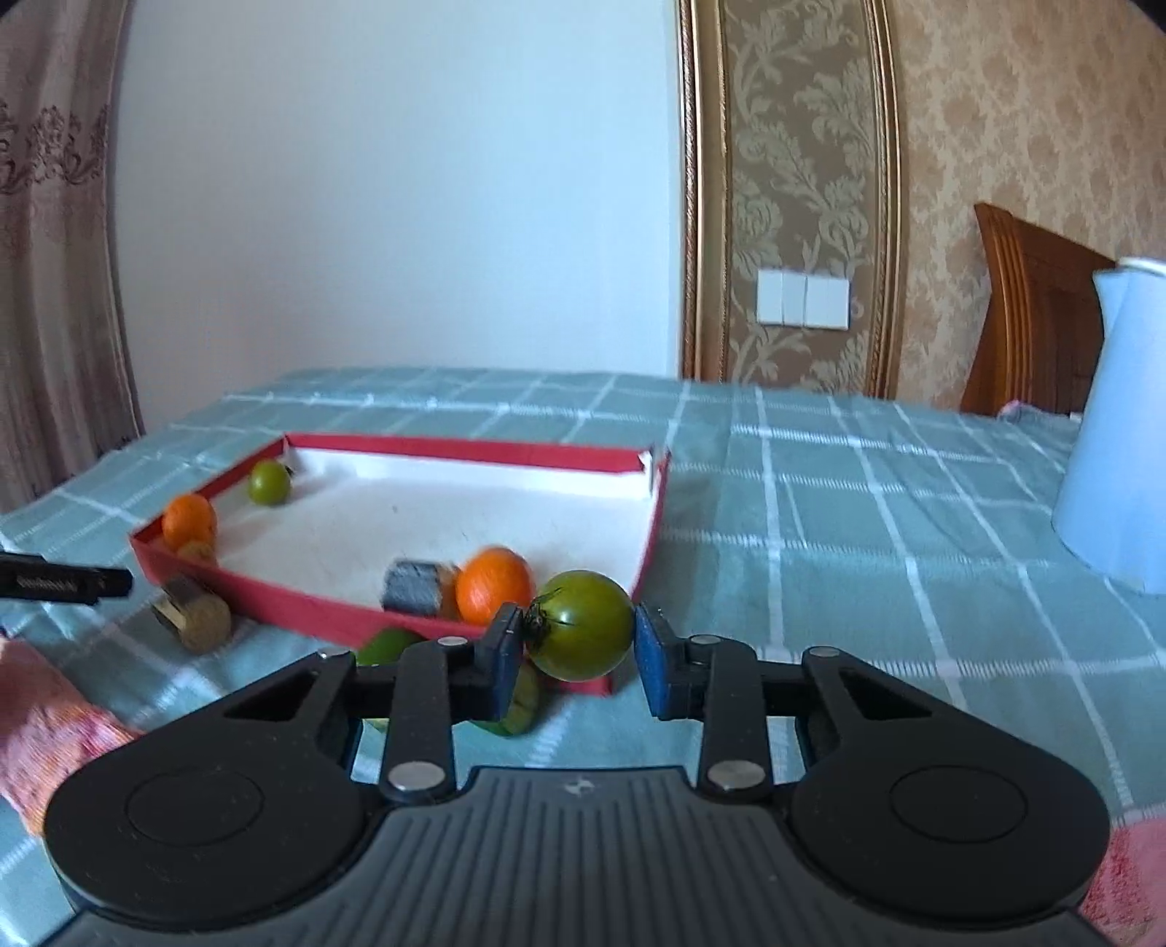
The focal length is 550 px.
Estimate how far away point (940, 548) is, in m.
0.304
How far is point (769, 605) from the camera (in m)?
0.267
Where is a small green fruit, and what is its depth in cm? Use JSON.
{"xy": [270, 483], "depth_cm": 35.7}
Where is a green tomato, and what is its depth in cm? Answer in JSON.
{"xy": [584, 627], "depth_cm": 12.8}
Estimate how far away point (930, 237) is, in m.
0.810
